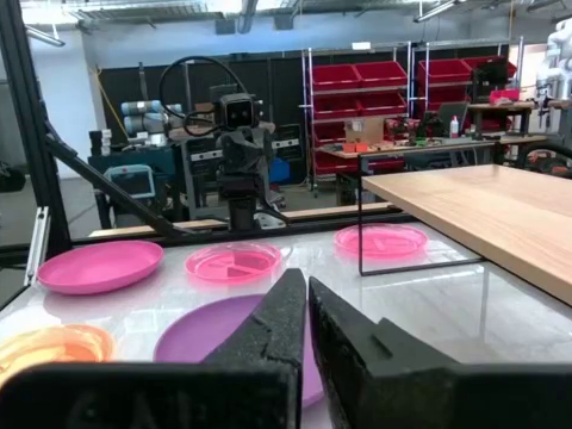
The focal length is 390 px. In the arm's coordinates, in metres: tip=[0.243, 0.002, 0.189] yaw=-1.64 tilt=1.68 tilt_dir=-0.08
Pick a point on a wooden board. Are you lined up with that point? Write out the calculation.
Wooden board: at (555, 227)
Where the gripper would land if lowered straight down: below the image
Offset right in the image ~ 0.211 m
Offset up in the image ~ 0.179 m
Image right, in the arm's axes = (cos(yaw), sin(yaw)) = (cos(-1.64), sin(-1.64)) = (-0.069, -0.998)
Image up, in the arm's axes = (-sin(yaw), cos(yaw)) = (0.998, -0.069)
Move = offset right * image right + offset up * image up = 0.211 * (-0.069, -0.998) + 0.179 * (0.998, -0.069) = (0.164, -0.223) m
Goal = tip + move = (0.243, 0.002) + (0.164, -0.223) = (0.407, -0.221) m
Distance to move = sqrt(0.164**2 + (-0.223)**2) = 0.277 m
Lined up (within 0.02 m)? 0.277 >= 0.02, so no
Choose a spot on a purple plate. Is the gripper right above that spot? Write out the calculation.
Purple plate: at (193, 335)
Where the gripper would land if lowered straight down: below the image
Offset right in the image ~ -0.101 m
Offset up in the image ~ 0.278 m
Image right, in the arm's axes = (cos(yaw), sin(yaw)) = (cos(-1.64), sin(-1.64)) = (-0.069, -0.998)
Image up, in the arm's axes = (-sin(yaw), cos(yaw)) = (0.998, -0.069)
Move = offset right * image right + offset up * image up = -0.101 * (-0.069, -0.998) + 0.278 * (0.998, -0.069) = (0.284, 0.082) m
Goal = tip + move = (0.243, 0.002) + (0.284, 0.082) = (0.527, 0.084) m
Distance to move = sqrt(0.284**2 + 0.082**2) = 0.296 m
Lined up (within 0.02 m)? 0.296 >= 0.02, so no
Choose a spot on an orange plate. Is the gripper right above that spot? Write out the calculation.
Orange plate: at (72, 343)
Where the gripper would land if lowered straight down: below the image
Offset right in the image ~ -0.241 m
Offset up in the image ~ 0.282 m
Image right, in the arm's axes = (cos(yaw), sin(yaw)) = (cos(-1.64), sin(-1.64)) = (-0.069, -0.998)
Image up, in the arm's axes = (-sin(yaw), cos(yaw)) = (0.998, -0.069)
Move = offset right * image right + offset up * image up = -0.241 * (-0.069, -0.998) + 0.282 * (0.998, -0.069) = (0.298, 0.221) m
Goal = tip + move = (0.243, 0.002) + (0.298, 0.221) = (0.541, 0.223) m
Distance to move = sqrt(0.298**2 + 0.221**2) = 0.371 m
Lined up (within 0.02 m)? 0.371 >= 0.02, so no
